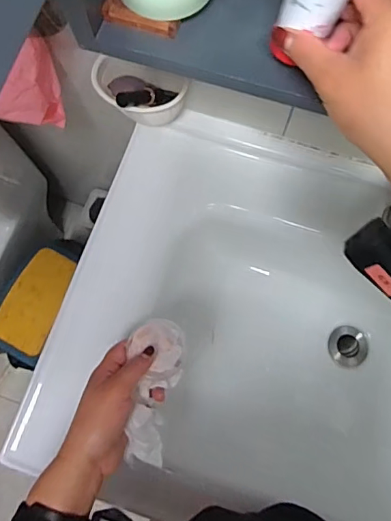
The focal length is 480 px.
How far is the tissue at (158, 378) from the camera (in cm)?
50.5
